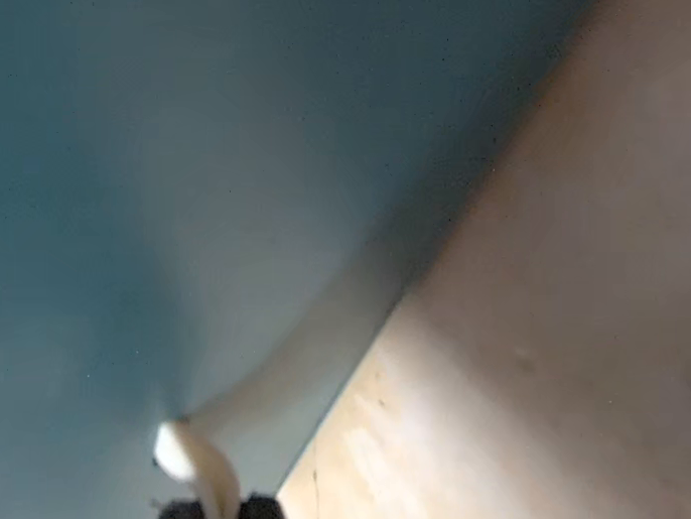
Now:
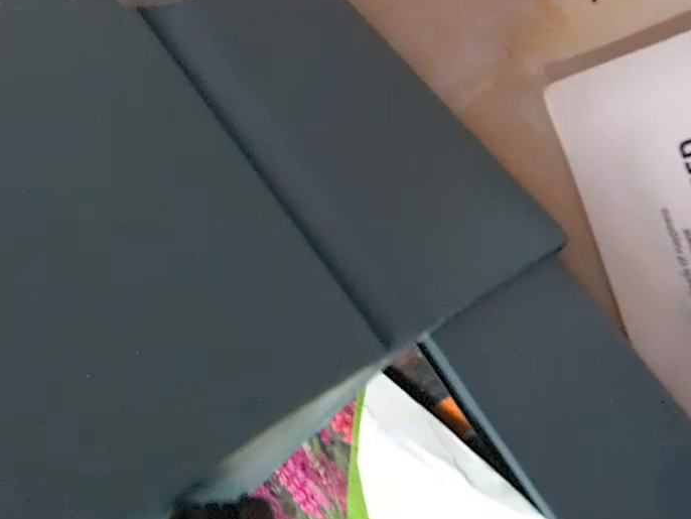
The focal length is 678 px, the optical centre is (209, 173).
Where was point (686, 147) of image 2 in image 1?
out of view
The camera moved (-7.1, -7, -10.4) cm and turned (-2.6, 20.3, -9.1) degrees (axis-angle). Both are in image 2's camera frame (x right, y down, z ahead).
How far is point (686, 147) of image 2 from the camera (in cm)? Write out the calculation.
Match in image 1: out of view, so can't triangulate
Depth by eye ≈ 14.1 cm
